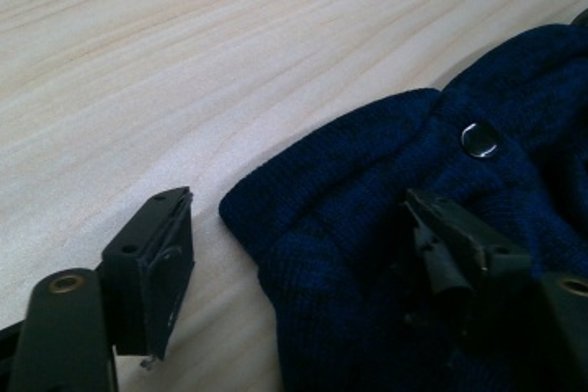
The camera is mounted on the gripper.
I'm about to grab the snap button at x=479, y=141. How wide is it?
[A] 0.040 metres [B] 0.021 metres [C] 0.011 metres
[C] 0.011 metres

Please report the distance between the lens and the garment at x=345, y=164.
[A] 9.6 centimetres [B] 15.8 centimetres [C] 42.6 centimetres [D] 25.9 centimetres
[A] 9.6 centimetres

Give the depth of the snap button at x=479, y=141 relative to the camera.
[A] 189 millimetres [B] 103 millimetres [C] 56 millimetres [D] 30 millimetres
[B] 103 millimetres

